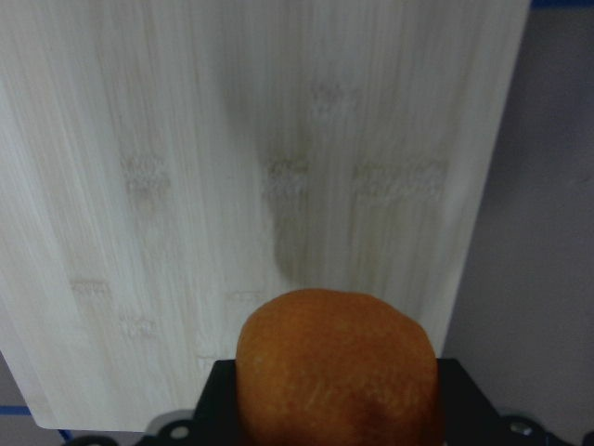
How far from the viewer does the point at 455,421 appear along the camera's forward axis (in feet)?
0.406

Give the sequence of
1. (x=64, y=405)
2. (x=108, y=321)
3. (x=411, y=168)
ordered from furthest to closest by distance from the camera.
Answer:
(x=64, y=405), (x=108, y=321), (x=411, y=168)

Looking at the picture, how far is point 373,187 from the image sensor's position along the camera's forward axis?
177 millimetres

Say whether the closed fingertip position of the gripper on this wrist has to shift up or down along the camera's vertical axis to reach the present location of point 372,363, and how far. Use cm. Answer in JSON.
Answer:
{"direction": "up", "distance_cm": 1.8}

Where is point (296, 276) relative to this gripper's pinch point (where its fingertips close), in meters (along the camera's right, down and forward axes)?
(-0.014, -0.033, 0.042)

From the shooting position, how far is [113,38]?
0.491ft

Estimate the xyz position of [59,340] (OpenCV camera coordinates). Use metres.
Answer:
(-0.128, 0.062, 0.230)

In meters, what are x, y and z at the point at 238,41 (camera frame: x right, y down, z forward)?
(-0.021, -0.063, 0.149)

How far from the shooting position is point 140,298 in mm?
212

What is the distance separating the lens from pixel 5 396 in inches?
10.81

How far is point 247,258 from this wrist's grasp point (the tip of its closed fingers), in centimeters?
6.7

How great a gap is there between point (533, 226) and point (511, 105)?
6.1 centimetres

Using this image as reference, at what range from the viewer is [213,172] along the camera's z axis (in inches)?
6.91

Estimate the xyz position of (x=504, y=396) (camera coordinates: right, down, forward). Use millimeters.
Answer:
(125, 105, 263)

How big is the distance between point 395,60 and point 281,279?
0.107 metres

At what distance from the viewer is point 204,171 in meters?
0.175

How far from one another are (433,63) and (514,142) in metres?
0.056

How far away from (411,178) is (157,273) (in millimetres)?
124

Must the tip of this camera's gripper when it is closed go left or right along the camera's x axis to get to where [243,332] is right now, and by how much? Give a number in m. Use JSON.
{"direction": "left", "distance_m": 0.031}

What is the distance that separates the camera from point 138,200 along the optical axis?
0.602 feet

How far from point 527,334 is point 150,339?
0.668 feet

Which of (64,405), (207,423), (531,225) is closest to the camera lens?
(207,423)

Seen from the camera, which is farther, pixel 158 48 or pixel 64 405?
pixel 64 405

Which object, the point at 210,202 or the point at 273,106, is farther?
the point at 210,202

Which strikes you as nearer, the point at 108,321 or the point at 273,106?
the point at 273,106

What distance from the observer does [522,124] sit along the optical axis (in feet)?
0.575

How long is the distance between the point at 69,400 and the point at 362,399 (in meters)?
0.213
